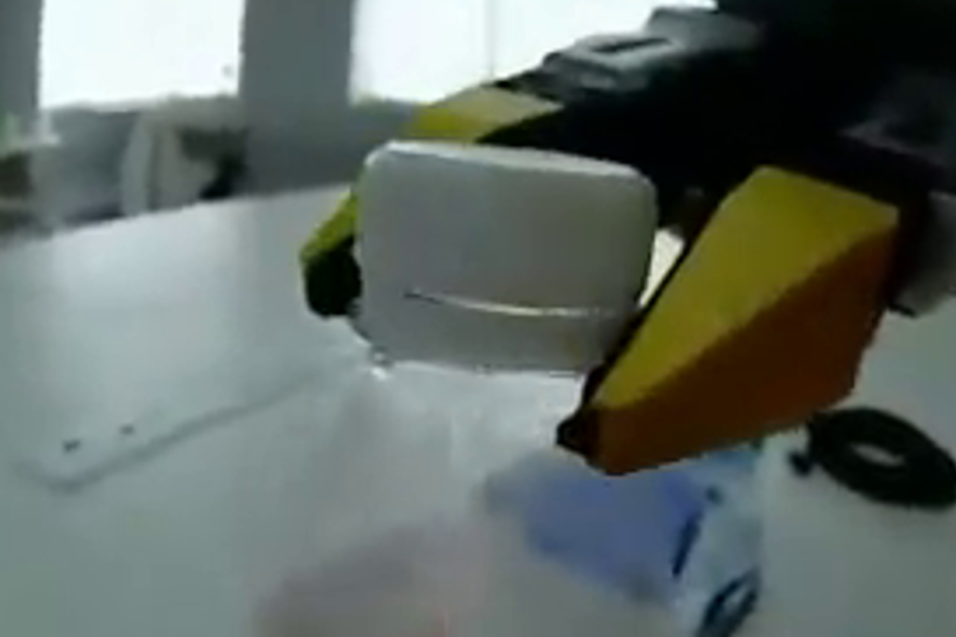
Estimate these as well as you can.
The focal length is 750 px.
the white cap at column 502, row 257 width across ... 1.2 in
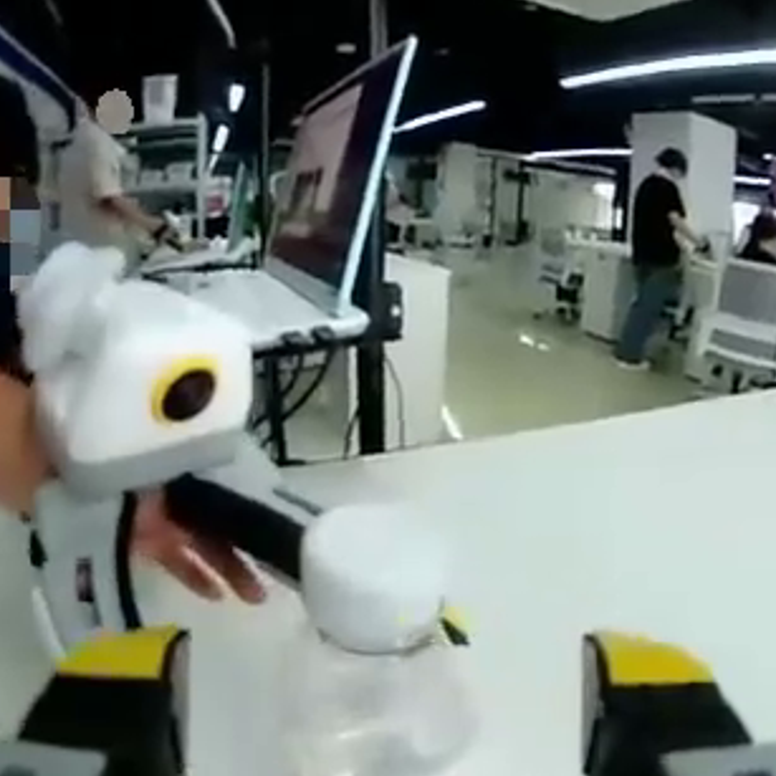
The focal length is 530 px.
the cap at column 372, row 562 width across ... 1.2 in
